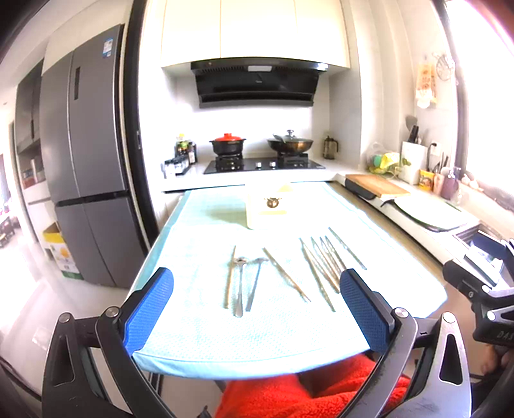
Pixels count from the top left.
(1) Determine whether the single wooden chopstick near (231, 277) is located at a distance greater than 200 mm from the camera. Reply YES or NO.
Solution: YES
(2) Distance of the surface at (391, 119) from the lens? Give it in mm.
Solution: about 979 mm
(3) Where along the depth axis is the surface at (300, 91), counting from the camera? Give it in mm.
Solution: about 1277 mm
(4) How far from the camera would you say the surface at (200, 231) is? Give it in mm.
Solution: about 662 mm
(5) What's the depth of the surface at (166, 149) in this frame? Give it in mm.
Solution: about 1163 mm
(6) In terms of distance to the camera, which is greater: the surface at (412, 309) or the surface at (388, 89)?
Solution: the surface at (388, 89)
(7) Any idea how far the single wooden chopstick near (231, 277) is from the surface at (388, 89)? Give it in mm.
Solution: about 1433 mm
